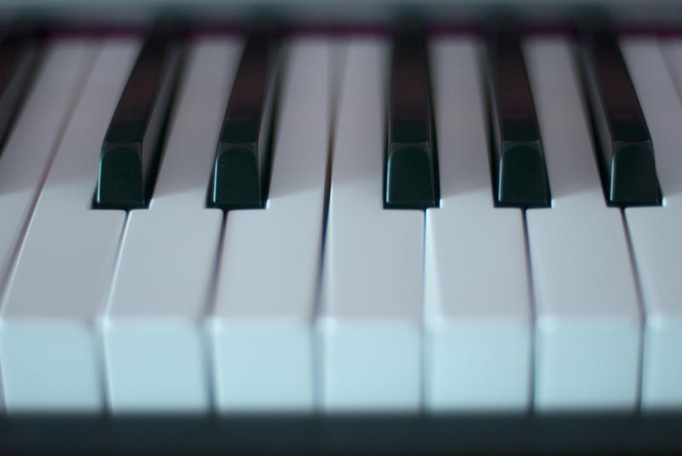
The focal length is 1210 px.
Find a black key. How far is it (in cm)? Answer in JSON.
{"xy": [139, 125], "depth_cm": 32.0}
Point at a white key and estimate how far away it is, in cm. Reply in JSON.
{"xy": [170, 256], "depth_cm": 29.8}
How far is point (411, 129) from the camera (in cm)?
31.6
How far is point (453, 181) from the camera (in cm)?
31.5
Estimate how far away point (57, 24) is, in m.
0.37
